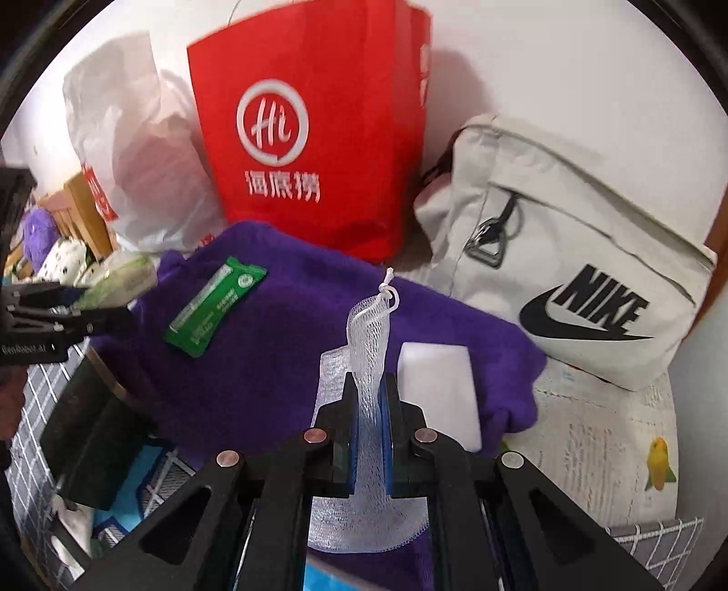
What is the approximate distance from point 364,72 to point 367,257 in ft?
0.582

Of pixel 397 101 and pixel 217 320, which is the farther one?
pixel 217 320

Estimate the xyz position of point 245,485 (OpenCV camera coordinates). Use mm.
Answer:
(-32, 46, 57)

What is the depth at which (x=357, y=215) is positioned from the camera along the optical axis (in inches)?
9.70

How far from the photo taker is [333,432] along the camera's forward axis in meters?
0.078

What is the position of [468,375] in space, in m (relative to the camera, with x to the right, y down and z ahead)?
(0.067, 0.045, 0.179)

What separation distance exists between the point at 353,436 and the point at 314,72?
237 millimetres

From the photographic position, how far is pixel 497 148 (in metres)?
0.180

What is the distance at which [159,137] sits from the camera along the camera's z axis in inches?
8.70

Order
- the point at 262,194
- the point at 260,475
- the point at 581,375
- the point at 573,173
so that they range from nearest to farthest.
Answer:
1. the point at 260,475
2. the point at 573,173
3. the point at 581,375
4. the point at 262,194

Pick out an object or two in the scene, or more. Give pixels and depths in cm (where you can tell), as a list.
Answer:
- white sponge [437,391]: 16.7 cm
- white mesh pouch [369,346]

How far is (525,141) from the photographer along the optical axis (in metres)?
0.163

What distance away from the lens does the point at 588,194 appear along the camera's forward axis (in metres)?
0.154

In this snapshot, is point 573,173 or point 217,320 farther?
point 217,320

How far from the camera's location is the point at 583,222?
0.160 m

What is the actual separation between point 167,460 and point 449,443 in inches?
8.51

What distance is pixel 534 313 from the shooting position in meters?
0.199

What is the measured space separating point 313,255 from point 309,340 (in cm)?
8.6
